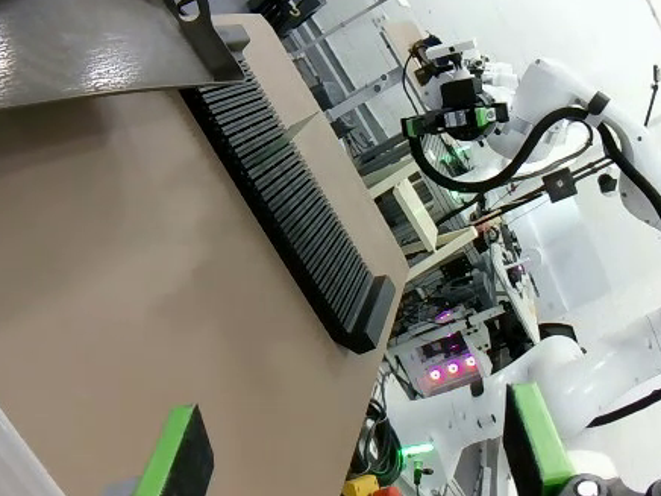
**How far away from the viewer does the spot at (x=622, y=225) sit? A rough figure will do.**
~13 feet

**Say which is more distant from the camera: the spot at (x=125, y=44) or the spot at (x=537, y=267).**
the spot at (x=537, y=267)

**In three-dimensional space, how far apart are the spot at (x=434, y=291) and the spot at (x=125, y=44)? A rough figure will do.**
~9 feet

**depth from camera for the spot at (x=488, y=205)
A rough figure will do.**
~9 feet

